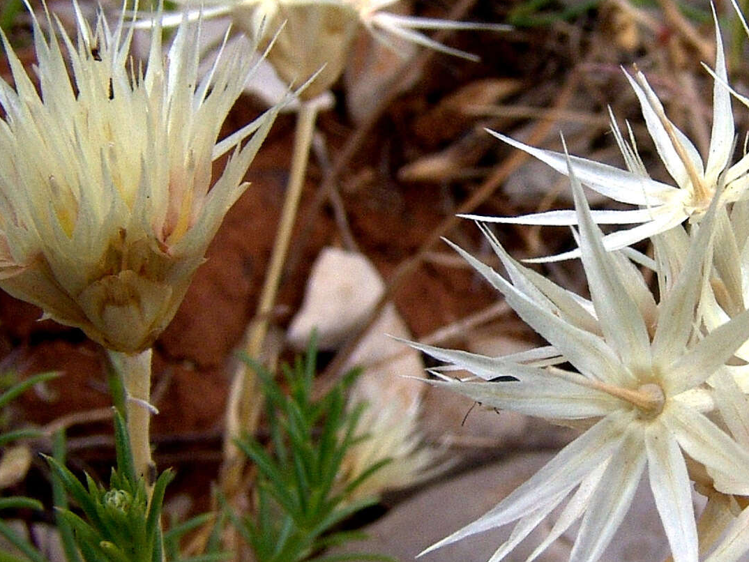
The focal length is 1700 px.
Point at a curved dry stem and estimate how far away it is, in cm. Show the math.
Position in the image: (266, 305)
Edges: (223, 490), (314, 99)
Apparent size = √((314 - 223)² + (490 - 99)²) = 401 px
Real size ≈ 5.4 cm
Depth = focal length × real size / apparent size = 1700 × 5.4 / 401 = 22.9 cm
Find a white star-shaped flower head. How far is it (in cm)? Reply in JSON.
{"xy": [610, 397], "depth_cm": 15.0}
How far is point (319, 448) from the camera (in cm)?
20.9
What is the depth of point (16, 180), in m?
0.150
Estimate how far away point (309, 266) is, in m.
0.283
